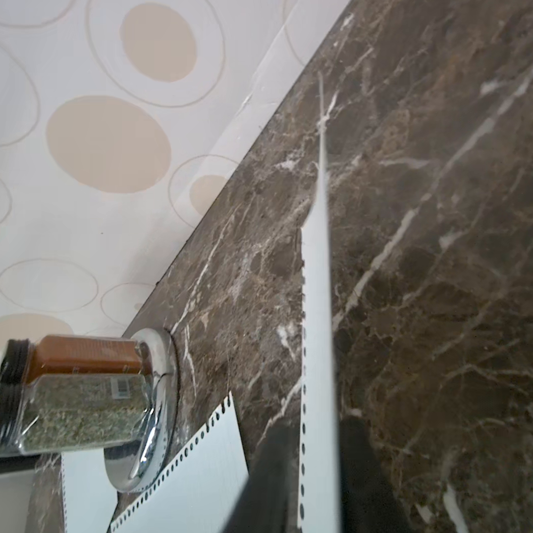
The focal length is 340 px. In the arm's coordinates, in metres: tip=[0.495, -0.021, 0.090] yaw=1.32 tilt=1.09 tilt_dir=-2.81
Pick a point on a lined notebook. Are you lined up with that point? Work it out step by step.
Lined notebook: pixel (179, 514)
Going straight down, the gripper lands at: (444, 422)
Error right in the image ≈ -0.234 m
Error up in the image ≈ -0.078 m
Image right, in the arm's axes = (cos(yaw), sin(yaw)) = (cos(1.32), sin(1.32)) = (0.248, 0.969)
Image up, in the arm's axes = (-sin(yaw), cos(yaw)) = (-0.969, 0.248)
Move = error right * image right + error up * image up = -0.234 * (0.248, 0.969) + (-0.078) * (-0.969, 0.248) = (0.018, -0.246) m
Goal = tip + move = (0.495, -0.021) + (0.018, -0.246) = (0.513, -0.267) m
Length of the move = sqrt(0.018^2 + (-0.246)^2) = 0.247 m
Lined up (within 0.02 m)? 0.247 >= 0.02, so no
